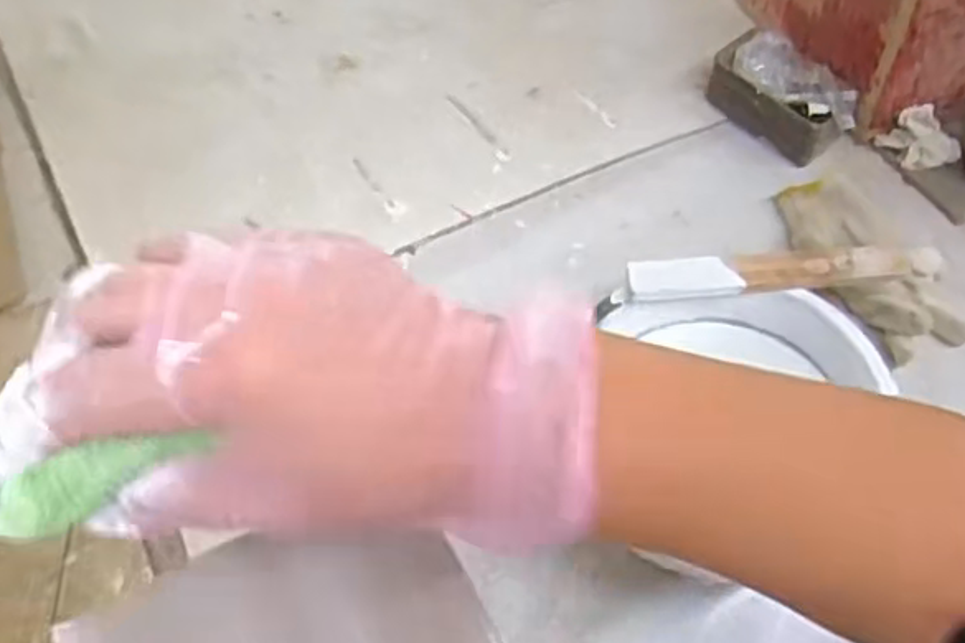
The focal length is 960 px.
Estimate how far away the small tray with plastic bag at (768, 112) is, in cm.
88.3
